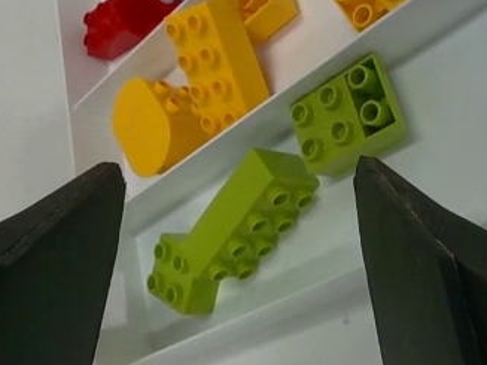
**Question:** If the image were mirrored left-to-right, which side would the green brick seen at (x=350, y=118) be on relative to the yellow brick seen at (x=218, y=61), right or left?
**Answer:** left

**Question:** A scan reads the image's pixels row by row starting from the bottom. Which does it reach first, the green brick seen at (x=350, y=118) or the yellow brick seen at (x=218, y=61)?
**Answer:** the green brick

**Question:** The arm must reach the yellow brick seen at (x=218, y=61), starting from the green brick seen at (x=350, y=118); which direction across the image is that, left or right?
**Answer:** left

